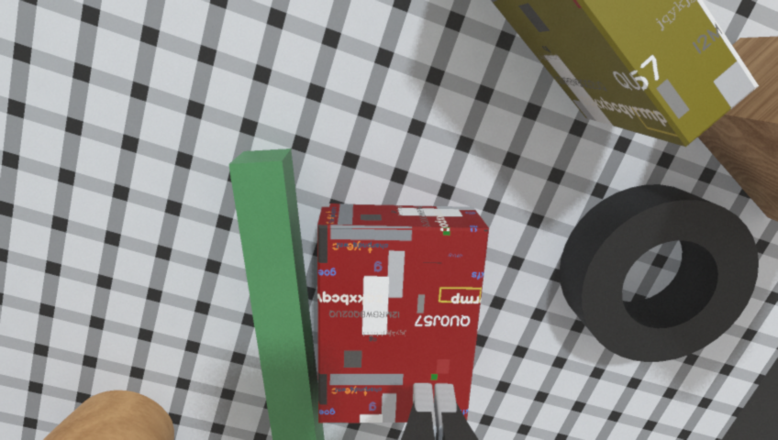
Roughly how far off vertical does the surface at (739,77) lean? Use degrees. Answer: ~90°
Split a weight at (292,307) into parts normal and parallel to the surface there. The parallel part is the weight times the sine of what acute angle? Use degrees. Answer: ~0°
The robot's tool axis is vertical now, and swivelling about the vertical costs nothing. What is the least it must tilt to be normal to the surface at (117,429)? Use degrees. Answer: ~85°
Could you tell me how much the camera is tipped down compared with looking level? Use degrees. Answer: ~71°
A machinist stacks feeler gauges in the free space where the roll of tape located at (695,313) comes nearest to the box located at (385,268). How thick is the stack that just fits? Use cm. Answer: ~3.4 cm
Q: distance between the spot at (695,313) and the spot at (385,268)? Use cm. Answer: ~10.7 cm
